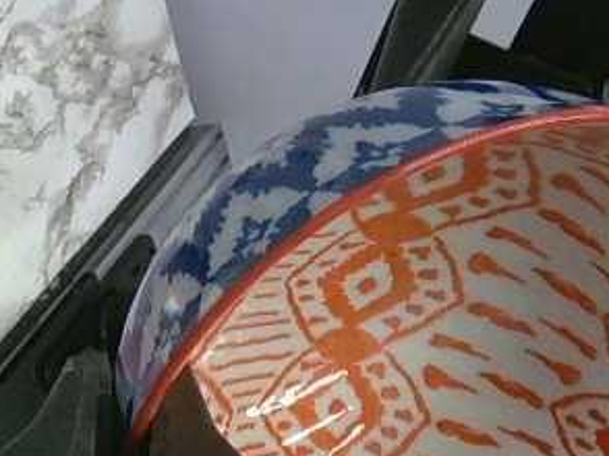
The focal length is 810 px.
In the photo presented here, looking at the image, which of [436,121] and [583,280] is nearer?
[436,121]

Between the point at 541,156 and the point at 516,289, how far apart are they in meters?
0.04

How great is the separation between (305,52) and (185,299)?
2.439 feet

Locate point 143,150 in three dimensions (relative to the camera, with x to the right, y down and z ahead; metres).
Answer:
(-0.148, -0.071, 0.737)

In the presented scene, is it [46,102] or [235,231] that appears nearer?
[235,231]

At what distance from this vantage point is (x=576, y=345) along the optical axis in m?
0.18

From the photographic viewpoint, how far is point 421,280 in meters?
0.18

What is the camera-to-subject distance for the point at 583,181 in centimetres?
15.4

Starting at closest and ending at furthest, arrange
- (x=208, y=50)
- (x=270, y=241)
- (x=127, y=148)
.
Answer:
1. (x=270, y=241)
2. (x=127, y=148)
3. (x=208, y=50)

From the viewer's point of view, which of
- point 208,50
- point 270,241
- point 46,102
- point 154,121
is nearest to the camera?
point 270,241

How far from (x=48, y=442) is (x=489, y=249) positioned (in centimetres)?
10.9

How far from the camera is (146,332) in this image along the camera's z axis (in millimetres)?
114

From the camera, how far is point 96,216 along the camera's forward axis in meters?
0.65

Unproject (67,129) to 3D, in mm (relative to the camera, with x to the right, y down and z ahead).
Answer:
(-183, -77, 613)

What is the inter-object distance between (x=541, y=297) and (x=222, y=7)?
0.69 m

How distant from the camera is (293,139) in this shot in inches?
4.85

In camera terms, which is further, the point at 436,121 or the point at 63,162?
the point at 63,162

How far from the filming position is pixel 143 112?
740 millimetres

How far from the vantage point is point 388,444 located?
188 millimetres

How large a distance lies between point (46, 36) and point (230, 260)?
1.771 feet

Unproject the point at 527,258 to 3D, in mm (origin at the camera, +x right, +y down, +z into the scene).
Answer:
(45, 6, 174)

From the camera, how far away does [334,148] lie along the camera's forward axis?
11.4cm

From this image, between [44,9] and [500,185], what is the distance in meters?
0.51
